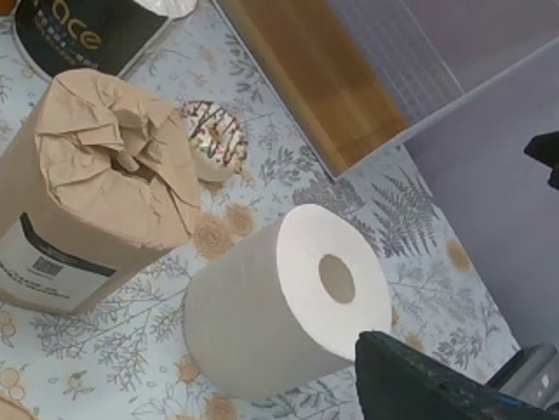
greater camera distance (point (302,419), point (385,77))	Point (385,77).
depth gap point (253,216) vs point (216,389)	0.115 m.
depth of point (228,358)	0.452 m.
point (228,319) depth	0.445 m.
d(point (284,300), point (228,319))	0.050 m.
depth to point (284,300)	0.414 m.
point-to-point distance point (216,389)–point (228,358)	0.037 m.
